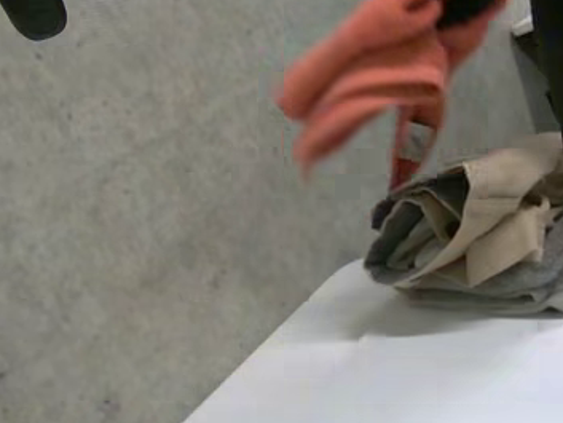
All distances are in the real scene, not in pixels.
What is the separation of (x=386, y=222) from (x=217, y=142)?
0.31 meters

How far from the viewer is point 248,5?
95.5cm

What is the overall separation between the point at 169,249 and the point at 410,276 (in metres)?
0.31

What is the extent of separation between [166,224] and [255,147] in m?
0.20

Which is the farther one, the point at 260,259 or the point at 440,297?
the point at 260,259

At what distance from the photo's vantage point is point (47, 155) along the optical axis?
2.245ft

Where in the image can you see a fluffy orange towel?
[367, 82]

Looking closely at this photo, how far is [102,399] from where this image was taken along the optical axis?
678 mm

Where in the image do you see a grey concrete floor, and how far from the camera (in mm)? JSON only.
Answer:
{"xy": [15, 240], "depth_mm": 643}

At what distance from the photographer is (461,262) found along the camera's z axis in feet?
1.99

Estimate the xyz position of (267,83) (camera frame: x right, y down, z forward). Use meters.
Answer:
(-0.022, -0.196, 0.952)

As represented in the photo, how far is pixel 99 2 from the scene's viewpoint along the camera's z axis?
0.77m

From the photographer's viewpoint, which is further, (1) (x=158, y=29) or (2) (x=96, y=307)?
(1) (x=158, y=29)

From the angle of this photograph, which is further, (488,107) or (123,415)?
(488,107)

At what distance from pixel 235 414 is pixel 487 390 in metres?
0.29

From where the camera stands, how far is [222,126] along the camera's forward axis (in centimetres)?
87.0

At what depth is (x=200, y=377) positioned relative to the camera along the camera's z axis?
0.77m

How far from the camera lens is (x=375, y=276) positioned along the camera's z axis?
642 millimetres

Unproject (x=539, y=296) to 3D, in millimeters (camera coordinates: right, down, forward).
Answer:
(229, 75, 556)
